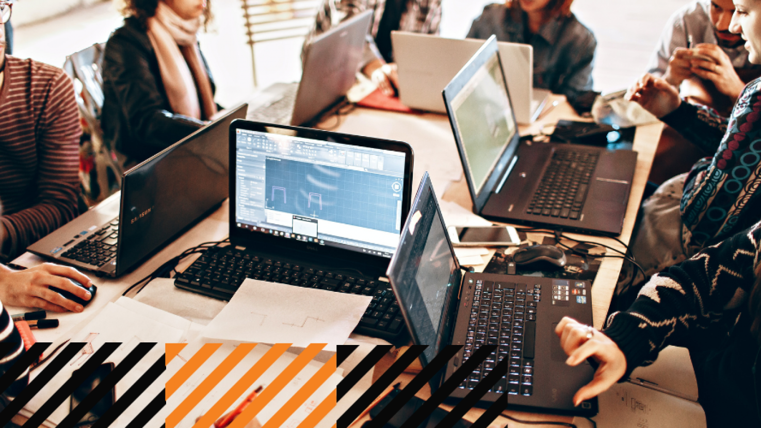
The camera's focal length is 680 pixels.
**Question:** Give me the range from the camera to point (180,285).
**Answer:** 4.0 feet.

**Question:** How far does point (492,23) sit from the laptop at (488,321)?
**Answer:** approx 4.4 feet

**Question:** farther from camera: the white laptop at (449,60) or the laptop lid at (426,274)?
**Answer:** The more distant is the white laptop.

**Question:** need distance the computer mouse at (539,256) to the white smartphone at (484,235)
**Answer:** Around 0.5 feet.

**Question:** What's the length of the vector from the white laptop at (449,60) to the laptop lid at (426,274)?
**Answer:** Roughly 2.9 feet.

